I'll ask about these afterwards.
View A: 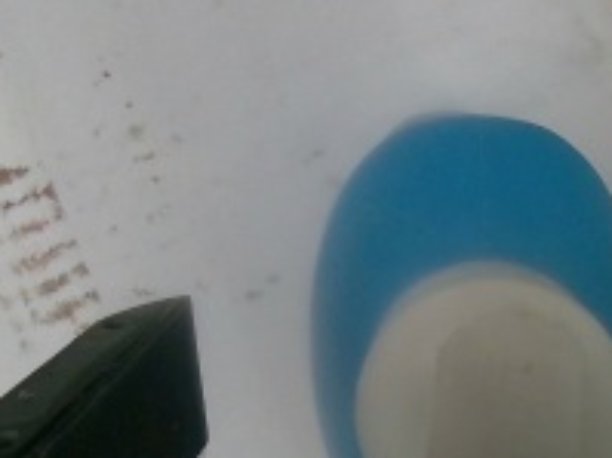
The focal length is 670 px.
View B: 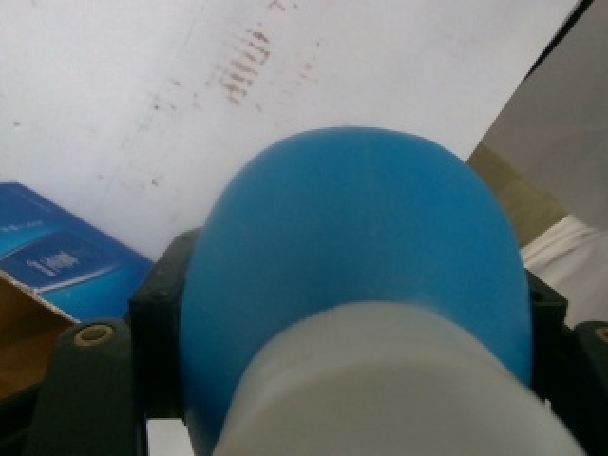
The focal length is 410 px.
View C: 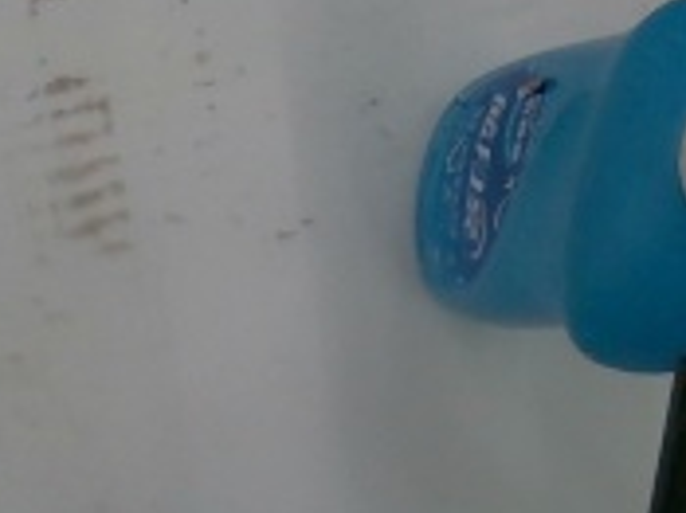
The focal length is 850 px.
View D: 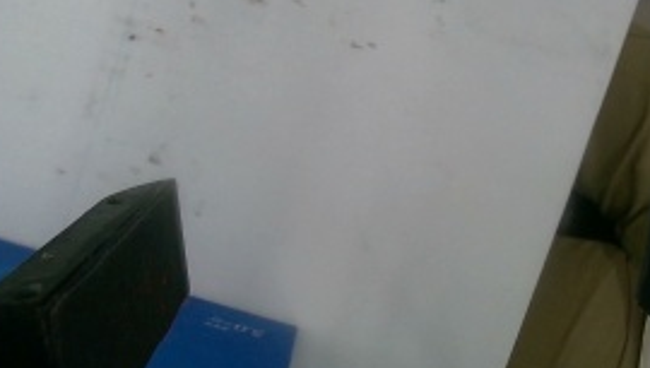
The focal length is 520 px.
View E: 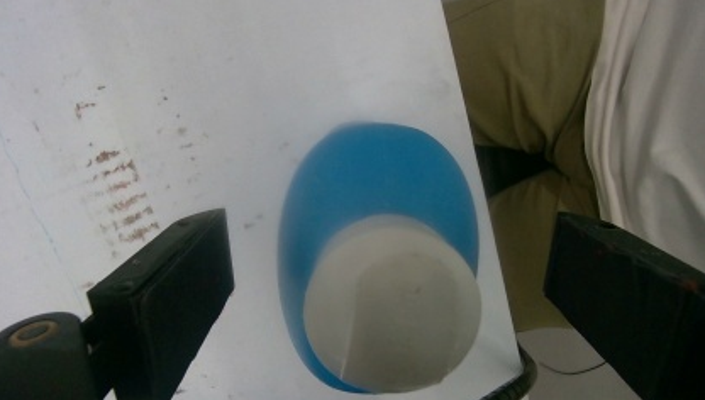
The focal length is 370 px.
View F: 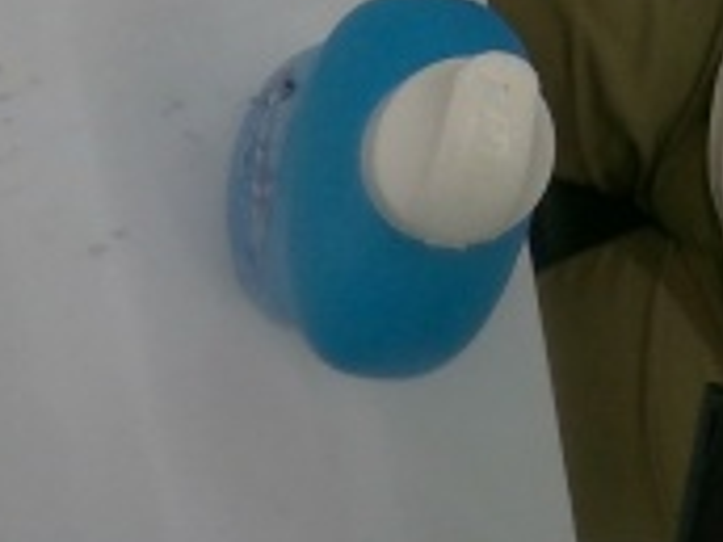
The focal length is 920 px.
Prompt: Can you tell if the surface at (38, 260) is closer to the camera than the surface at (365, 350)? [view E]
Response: No.

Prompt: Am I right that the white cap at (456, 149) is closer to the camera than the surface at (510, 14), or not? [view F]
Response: Yes.

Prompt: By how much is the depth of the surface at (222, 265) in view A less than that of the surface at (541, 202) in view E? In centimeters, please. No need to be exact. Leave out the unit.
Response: 15

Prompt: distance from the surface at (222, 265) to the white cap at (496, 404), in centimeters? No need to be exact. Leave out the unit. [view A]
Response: 21

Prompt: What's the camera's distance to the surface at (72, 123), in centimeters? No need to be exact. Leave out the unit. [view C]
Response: 33

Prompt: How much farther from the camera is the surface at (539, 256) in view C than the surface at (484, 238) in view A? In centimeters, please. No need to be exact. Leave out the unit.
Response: 13

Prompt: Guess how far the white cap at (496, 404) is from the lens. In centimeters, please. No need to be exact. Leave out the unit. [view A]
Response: 7

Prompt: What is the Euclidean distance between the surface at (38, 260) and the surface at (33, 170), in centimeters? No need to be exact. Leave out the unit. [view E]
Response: 6

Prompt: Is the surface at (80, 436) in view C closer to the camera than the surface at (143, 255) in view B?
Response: Yes.

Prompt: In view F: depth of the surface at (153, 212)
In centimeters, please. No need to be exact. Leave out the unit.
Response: 34

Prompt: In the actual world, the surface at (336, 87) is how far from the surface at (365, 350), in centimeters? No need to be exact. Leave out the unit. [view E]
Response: 20

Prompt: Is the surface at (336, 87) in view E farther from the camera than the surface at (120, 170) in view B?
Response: No.

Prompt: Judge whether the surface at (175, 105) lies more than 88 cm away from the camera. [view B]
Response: No.

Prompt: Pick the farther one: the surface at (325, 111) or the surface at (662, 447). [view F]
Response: surface at (662, 447)

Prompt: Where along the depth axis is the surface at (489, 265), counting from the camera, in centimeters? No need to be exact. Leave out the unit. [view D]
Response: 34

